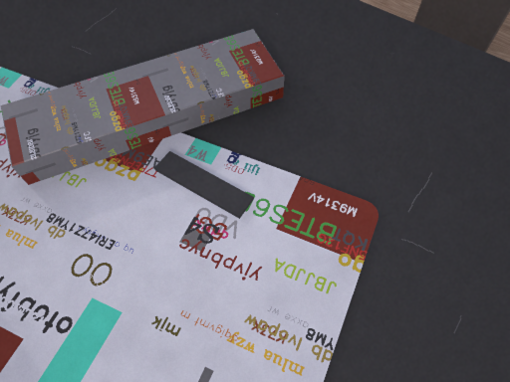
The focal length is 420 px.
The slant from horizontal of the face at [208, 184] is 0°.
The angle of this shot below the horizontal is 60°.
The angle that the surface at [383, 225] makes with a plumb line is 89°.
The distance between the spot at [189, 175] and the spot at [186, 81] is 7.4 cm.
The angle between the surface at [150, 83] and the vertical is 90°.
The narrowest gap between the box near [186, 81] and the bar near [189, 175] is 1.5 cm.
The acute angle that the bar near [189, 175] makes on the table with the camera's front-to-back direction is 57°.
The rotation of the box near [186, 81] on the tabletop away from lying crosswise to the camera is 24°.
